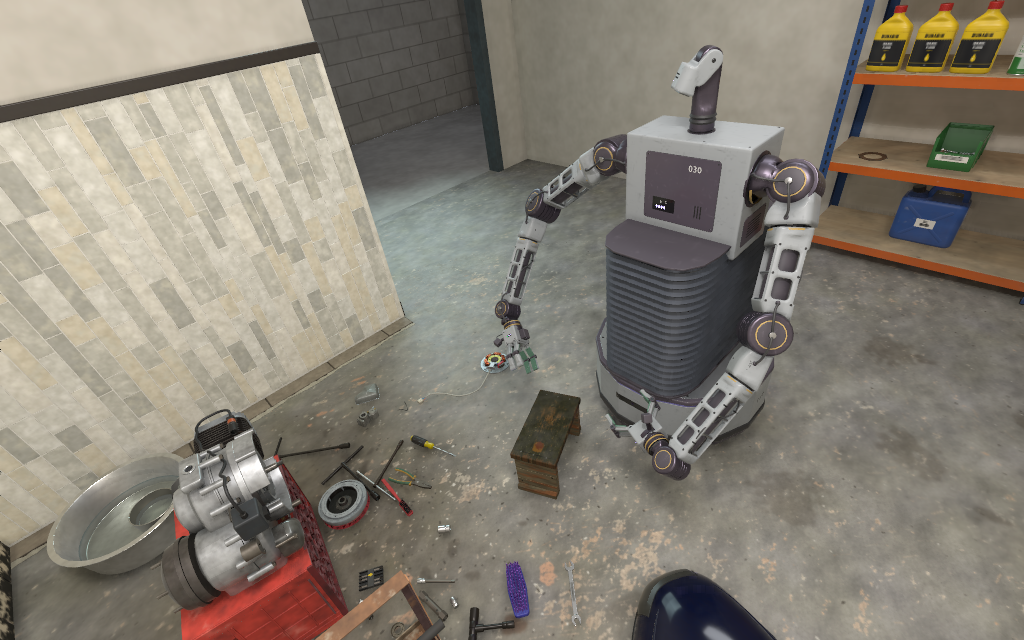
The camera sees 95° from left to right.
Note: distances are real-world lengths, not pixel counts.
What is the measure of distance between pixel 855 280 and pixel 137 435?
3.126 m

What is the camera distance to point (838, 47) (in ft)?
7.532

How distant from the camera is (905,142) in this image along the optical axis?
7.467ft

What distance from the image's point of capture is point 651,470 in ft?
5.119

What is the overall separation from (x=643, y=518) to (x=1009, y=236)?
227.6 cm

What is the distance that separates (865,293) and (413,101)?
200.17 inches

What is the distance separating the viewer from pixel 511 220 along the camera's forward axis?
3.230 meters

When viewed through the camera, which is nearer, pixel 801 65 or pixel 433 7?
pixel 801 65

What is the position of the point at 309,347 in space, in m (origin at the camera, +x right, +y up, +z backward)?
(-0.916, -0.124, -2.139)

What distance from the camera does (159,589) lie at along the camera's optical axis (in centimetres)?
144.1

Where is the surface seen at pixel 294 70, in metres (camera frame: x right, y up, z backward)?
(-0.782, 0.897, -1.700)

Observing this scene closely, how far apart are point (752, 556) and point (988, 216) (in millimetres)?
2129

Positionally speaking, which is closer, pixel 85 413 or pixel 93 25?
pixel 93 25

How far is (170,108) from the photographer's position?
1498 millimetres

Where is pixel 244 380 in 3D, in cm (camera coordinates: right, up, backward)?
(-112.3, -25.4, -198.5)

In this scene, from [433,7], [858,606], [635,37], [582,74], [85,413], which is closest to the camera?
[858,606]

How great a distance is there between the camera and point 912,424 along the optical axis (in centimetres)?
157.8

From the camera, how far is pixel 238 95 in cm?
161.1

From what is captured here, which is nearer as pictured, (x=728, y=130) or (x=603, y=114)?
(x=728, y=130)

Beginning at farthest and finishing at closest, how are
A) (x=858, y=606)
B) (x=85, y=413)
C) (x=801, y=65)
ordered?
(x=801, y=65), (x=85, y=413), (x=858, y=606)

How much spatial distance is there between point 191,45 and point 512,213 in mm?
2097

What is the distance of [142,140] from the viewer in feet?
4.854

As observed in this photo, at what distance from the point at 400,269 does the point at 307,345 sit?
2.904 feet
